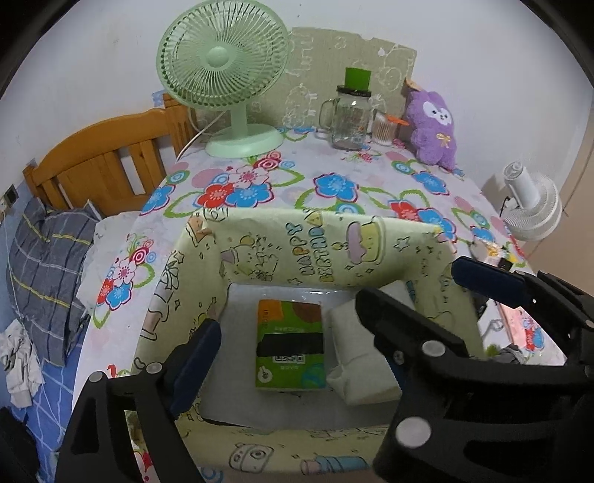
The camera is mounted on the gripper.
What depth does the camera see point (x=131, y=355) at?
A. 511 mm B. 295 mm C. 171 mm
C
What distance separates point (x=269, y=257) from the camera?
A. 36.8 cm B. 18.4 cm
B
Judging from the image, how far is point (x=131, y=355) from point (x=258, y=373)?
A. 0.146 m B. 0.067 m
A
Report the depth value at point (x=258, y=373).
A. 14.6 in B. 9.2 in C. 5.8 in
C
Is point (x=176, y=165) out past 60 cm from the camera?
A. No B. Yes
A
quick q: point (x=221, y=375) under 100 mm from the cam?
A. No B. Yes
A
